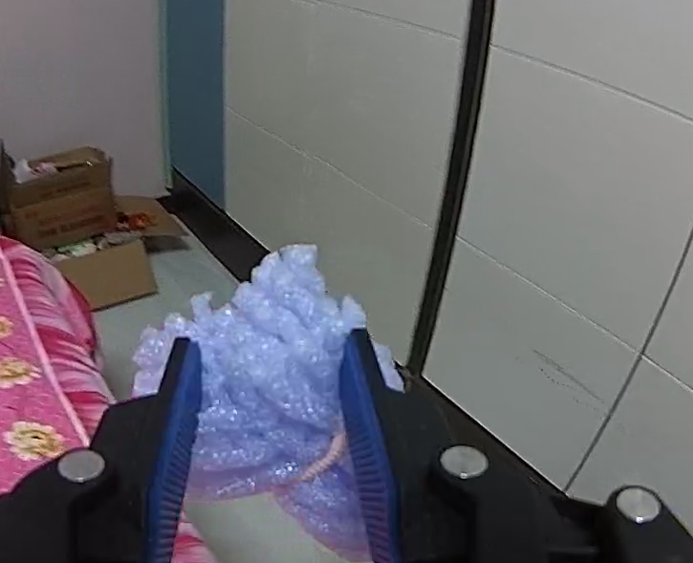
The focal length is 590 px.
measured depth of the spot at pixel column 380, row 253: 1.127 meters
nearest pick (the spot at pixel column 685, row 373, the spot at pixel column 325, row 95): the spot at pixel column 685, row 373
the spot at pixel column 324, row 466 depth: 0.117 meters
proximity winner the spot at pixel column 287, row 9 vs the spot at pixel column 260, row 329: the spot at pixel column 260, row 329
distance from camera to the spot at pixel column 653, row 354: 0.719 meters
